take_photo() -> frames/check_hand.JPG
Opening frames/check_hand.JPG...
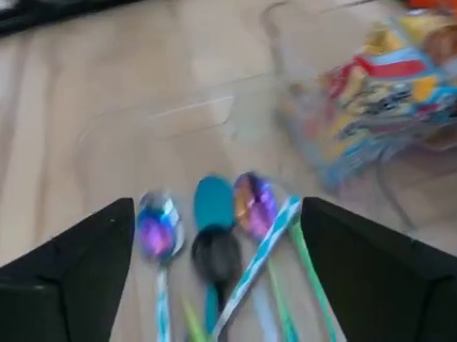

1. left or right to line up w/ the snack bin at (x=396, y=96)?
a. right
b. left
a
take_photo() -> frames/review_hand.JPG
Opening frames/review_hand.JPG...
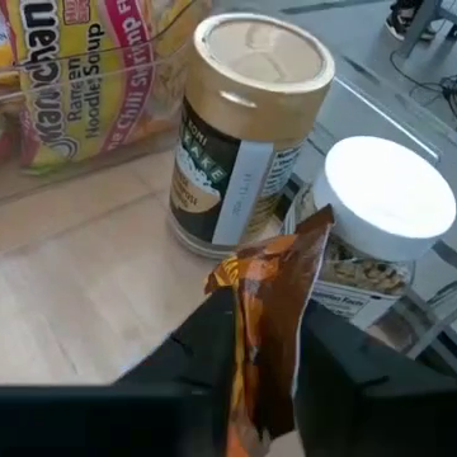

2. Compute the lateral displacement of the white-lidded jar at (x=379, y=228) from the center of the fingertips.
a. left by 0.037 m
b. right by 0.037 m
b
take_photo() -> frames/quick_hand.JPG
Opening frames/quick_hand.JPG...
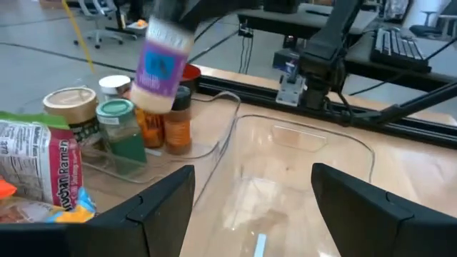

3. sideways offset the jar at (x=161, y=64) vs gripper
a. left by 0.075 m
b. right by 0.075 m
a
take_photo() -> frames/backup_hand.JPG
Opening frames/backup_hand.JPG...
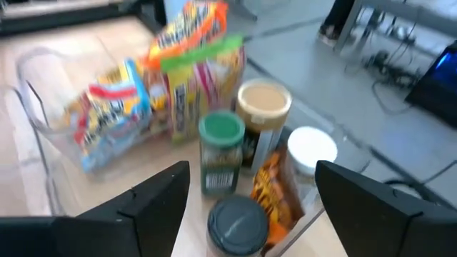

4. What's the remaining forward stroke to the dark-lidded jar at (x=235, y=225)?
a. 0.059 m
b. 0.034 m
b
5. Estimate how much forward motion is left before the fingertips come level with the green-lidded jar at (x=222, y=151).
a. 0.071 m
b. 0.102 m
b
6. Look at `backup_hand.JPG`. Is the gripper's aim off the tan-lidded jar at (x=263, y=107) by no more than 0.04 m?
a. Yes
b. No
a
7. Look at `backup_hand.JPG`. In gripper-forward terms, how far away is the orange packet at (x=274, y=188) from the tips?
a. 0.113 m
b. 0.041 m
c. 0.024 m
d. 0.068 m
d
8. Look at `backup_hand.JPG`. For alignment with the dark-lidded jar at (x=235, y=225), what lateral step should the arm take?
Left by 0.006 m.
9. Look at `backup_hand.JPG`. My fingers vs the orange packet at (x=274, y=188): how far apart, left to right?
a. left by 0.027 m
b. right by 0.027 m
b
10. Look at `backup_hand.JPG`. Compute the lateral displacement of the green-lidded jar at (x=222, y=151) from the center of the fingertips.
Left by 0.018 m.
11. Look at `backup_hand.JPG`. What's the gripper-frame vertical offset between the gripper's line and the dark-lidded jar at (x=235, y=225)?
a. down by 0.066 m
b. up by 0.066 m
a
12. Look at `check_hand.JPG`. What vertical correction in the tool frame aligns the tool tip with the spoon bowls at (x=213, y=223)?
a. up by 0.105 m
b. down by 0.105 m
b
